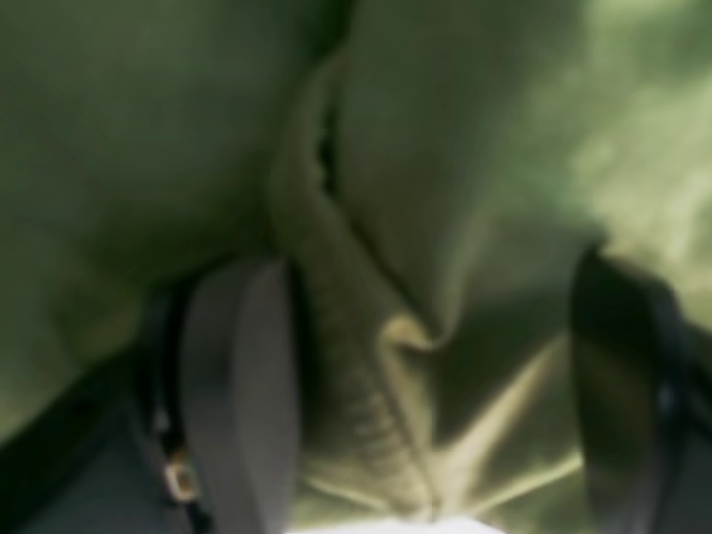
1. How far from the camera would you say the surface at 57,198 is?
About 5 in.
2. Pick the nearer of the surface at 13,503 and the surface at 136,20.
The surface at 13,503.
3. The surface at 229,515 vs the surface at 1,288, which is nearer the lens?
The surface at 229,515.
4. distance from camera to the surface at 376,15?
About 4 in.
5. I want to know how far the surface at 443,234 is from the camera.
About 4 in.
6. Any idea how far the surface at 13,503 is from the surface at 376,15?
About 3 in.
